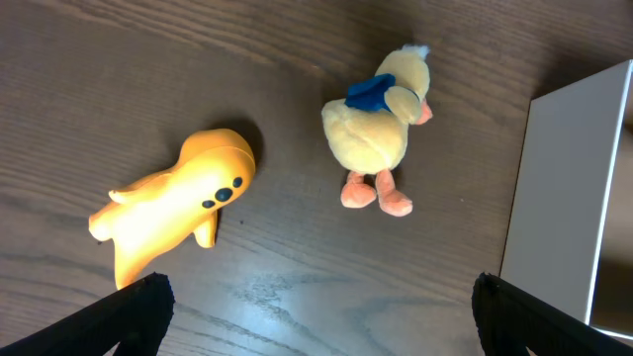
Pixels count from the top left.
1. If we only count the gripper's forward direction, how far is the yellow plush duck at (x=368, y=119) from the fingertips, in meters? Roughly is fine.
0.18 meters
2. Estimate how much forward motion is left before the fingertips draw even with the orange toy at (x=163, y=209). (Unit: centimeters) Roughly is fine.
14 centimeters
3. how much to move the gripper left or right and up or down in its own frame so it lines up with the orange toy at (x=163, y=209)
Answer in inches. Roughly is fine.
5 inches left, 2 inches down
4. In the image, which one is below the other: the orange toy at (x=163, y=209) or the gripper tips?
the gripper tips
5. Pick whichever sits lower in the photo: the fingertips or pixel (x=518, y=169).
the fingertips
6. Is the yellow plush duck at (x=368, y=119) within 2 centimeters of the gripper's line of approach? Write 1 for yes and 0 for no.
0
